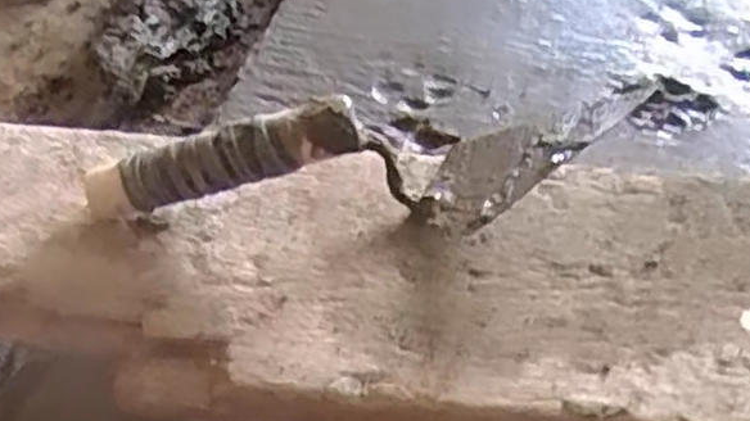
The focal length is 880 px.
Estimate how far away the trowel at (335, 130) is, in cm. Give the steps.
Edge pixels: (85, 174), (593, 145)
Actual span ≈ 25.4 cm
Span in the image = √((593 − 85)² + (174 − 145)²) = 509 px
Distance = focal length × actual span ÷ span in the image = 880 × 25.4 ÷ 509 = 43.9 cm
